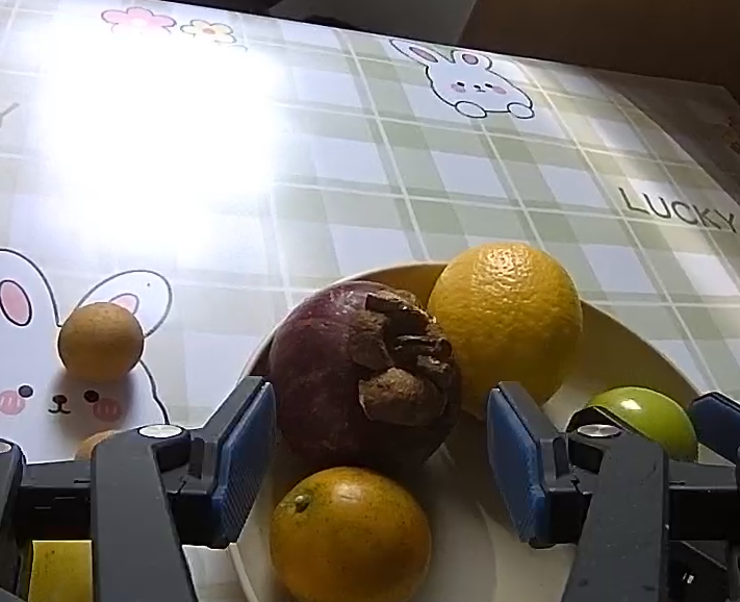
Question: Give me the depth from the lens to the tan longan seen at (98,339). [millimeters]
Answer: 231 millimeters

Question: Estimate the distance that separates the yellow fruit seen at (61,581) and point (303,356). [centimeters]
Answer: 9.2 centimeters

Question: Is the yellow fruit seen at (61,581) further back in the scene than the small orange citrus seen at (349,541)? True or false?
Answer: False

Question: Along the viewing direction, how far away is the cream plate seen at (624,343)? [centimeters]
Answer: 29.5 centimeters

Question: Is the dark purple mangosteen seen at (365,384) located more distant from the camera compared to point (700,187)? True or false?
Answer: False

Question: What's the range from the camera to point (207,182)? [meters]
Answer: 0.324 meters

